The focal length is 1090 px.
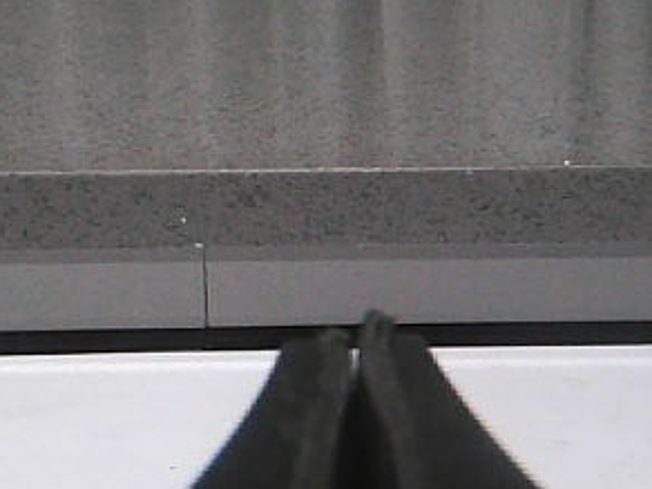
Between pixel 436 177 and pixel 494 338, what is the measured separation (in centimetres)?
10.1

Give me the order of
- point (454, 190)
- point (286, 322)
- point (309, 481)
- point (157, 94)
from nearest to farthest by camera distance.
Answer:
point (309, 481)
point (454, 190)
point (286, 322)
point (157, 94)

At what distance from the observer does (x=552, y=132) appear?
0.56m

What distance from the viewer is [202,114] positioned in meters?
0.60

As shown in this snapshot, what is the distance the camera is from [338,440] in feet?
0.34

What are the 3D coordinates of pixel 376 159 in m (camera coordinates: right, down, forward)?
(0.024, -0.041, 0.524)

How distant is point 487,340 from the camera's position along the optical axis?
56.4 cm

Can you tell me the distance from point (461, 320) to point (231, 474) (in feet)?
1.57

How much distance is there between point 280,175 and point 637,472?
0.20 m

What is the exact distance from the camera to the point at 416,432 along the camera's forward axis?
0.10 metres

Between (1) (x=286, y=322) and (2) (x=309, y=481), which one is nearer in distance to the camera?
(2) (x=309, y=481)

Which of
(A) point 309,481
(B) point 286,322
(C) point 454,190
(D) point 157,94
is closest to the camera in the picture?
(A) point 309,481

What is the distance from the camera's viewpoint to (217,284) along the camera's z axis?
54.9cm

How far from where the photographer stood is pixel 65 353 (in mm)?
558

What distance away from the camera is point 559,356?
0.54 meters

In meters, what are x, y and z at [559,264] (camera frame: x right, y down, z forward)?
(0.115, 0.010, 0.541)

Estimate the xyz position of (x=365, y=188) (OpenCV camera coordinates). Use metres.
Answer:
(0.018, -0.026, 0.514)

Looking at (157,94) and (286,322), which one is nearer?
(286,322)

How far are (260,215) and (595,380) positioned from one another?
0.578 ft

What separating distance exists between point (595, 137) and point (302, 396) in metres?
0.47

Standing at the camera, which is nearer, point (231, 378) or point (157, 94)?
point (231, 378)

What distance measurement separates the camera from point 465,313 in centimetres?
55.9

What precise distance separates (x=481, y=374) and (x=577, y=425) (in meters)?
0.06
